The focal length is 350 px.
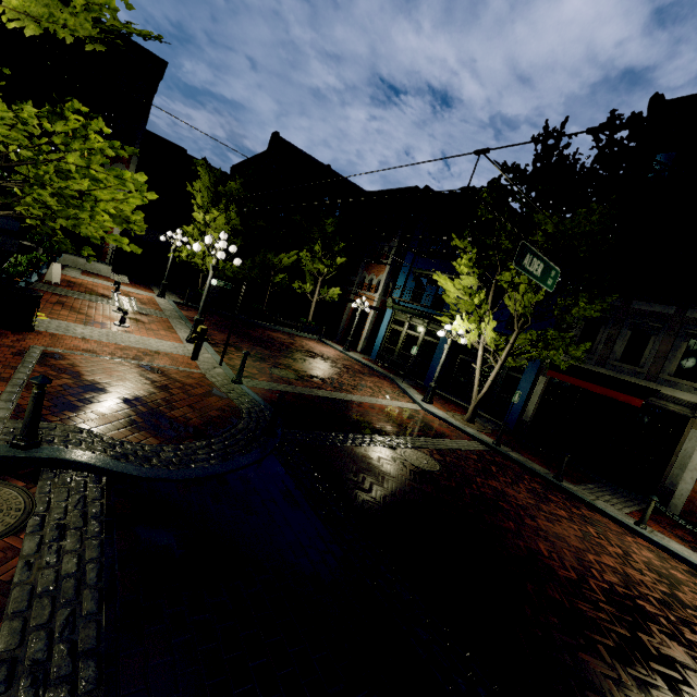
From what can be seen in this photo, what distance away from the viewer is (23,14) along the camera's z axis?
144 inches

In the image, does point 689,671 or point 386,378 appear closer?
point 689,671

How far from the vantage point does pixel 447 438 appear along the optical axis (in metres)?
11.0

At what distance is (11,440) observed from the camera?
409 cm

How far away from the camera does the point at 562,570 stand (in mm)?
5695

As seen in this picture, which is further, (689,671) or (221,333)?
(221,333)

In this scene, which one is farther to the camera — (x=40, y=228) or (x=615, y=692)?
(x=40, y=228)

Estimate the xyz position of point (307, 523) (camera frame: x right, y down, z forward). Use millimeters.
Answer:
(-547, 2339, 4664)

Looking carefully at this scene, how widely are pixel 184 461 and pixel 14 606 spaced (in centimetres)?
246

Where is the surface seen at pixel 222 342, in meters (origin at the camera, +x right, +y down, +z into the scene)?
(-4.91, -0.23, 13.59)

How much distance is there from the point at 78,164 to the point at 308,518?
507 centimetres

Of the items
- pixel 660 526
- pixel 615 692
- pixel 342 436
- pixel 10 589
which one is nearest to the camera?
pixel 10 589

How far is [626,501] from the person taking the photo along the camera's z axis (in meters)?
10.4

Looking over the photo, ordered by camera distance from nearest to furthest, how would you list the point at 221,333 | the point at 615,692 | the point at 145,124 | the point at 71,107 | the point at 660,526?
1. the point at 71,107
2. the point at 615,692
3. the point at 660,526
4. the point at 221,333
5. the point at 145,124

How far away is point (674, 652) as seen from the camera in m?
4.62

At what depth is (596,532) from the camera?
7738mm

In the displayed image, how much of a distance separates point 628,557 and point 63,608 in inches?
364

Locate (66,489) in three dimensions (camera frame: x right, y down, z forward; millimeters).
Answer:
(-3102, 1554, 3840)

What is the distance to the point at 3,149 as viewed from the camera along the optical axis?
361 cm

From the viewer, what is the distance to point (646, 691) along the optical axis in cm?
384

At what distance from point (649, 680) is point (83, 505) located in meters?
6.64

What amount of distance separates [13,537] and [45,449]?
1.28 m

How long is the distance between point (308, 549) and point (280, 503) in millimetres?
868
